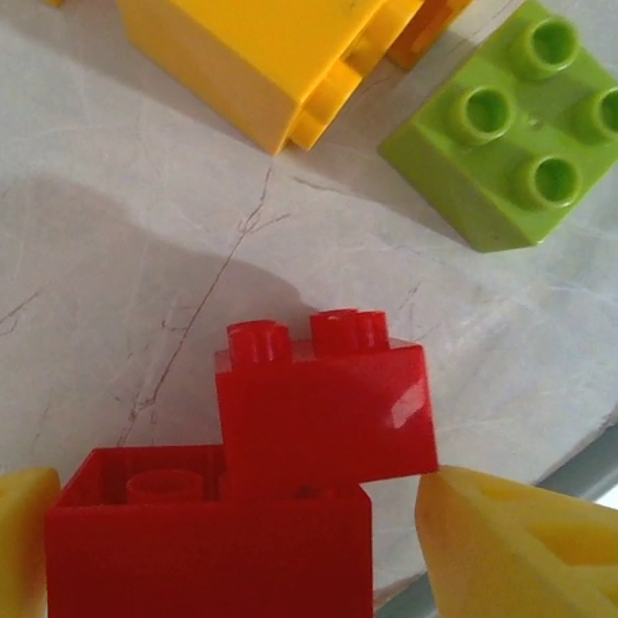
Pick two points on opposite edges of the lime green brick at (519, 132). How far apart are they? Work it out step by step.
Physical size: about 3.0 cm
Edges: (457, 71), (583, 195)
Size in the image = sqrt((583 - 457)^2 + (195 - 71)^2) = 177 px
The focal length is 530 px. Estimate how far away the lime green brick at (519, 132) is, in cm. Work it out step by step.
Distance = focal length * physical size / size in the image = 530 * 3.0 / 177 = 9.0 cm
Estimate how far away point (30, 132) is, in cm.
10.6
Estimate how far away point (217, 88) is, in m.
0.096
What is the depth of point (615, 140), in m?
0.088
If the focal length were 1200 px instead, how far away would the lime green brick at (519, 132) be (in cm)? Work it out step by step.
Distance = focal length * physical size / size in the image = 1200 * 3.0 / 177 = 20.3 cm
